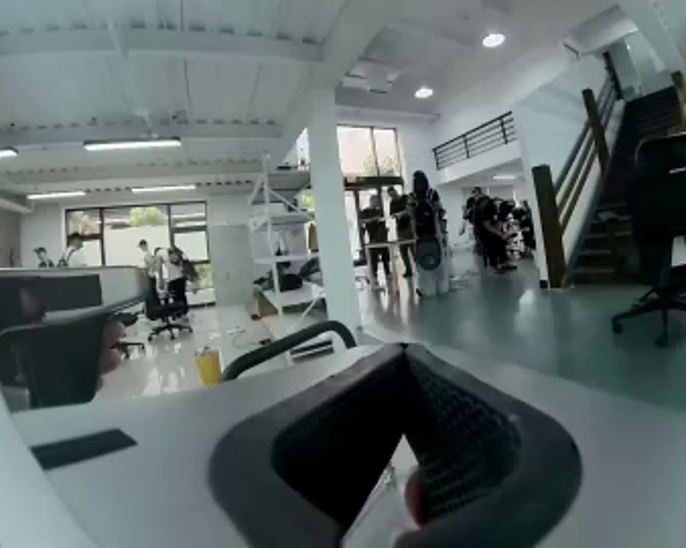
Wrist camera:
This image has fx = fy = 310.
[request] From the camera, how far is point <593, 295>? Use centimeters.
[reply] Point <593, 295> sits about 205.5cm away.
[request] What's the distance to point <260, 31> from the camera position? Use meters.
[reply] Maybe 1.942m.
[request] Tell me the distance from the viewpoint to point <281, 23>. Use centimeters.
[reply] It's about 186.5cm away.
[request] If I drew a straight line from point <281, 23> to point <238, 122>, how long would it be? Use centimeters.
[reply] Straight line: 178.6cm.
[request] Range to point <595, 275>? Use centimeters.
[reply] Looks like 231.8cm.
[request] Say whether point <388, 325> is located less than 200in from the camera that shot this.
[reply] Yes.
